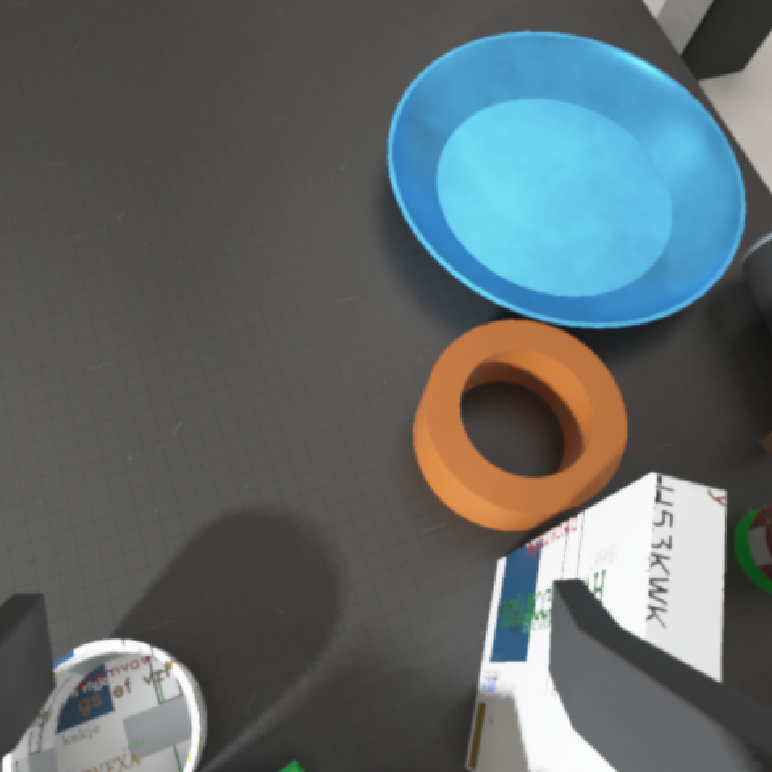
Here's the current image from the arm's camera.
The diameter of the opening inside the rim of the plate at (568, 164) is 24.6 centimetres.
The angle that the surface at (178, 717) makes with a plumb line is 90°.
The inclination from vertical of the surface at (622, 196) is 90°.
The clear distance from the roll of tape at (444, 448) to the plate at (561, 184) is 1.3 centimetres.
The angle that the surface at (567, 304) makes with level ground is 33°.
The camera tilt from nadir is 23°.
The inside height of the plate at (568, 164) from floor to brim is 2.8 centimetres.
